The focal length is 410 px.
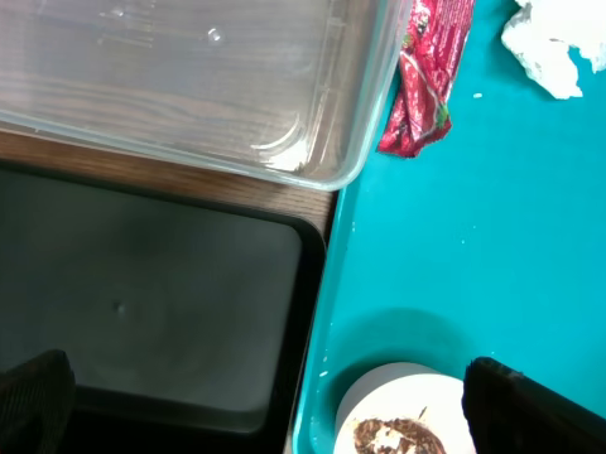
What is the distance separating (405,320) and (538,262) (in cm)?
11.3

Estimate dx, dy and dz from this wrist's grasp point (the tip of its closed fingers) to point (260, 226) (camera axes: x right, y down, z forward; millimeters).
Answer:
(-23, -34, 209)

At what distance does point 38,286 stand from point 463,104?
1.119 ft

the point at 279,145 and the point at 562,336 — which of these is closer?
the point at 279,145

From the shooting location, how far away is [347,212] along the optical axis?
1.007ft

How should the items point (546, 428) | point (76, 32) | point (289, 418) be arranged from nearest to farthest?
1. point (546, 428)
2. point (76, 32)
3. point (289, 418)

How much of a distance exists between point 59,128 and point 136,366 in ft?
0.598

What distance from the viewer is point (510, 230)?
12.86 inches

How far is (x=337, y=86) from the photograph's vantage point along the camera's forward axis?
0.296 metres

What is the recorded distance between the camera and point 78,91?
274 millimetres

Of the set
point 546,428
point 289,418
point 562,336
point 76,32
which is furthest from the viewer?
point 562,336

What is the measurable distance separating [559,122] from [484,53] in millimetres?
79

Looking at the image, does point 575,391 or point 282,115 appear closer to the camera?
point 282,115

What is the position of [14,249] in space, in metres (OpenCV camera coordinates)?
(-0.209, 0.016, 0.280)

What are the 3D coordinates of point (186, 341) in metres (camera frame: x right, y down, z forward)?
(-0.089, 0.087, 0.304)

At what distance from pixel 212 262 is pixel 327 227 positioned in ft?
0.294

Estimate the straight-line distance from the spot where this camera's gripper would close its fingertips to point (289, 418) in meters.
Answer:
0.239

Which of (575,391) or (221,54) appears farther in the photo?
(575,391)

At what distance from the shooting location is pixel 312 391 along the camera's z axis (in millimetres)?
319

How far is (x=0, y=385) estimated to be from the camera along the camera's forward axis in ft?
0.224

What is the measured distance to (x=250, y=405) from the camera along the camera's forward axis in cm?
31.6

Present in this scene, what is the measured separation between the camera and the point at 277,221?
30.4 centimetres

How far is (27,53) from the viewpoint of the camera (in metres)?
0.266

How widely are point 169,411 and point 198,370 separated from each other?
40 millimetres

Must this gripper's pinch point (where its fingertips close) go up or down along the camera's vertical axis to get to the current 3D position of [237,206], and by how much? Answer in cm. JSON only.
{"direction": "up", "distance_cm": 4.9}

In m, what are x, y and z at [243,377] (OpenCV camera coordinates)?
(-0.047, 0.116, 0.313)

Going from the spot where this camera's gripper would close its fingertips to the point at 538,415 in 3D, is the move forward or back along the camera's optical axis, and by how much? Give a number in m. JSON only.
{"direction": "back", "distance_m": 0.021}
